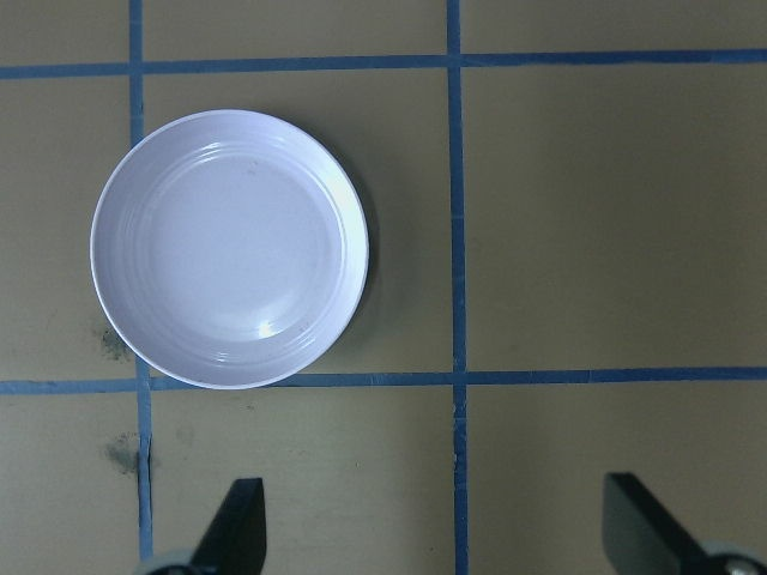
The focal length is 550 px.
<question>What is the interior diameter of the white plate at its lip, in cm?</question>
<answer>18.8</answer>
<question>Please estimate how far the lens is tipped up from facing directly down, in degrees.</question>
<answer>2</answer>
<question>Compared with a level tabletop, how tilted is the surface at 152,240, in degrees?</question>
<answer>14</answer>
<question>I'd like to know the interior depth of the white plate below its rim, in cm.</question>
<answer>2.2</answer>
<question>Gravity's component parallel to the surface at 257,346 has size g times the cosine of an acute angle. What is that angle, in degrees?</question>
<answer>71</answer>
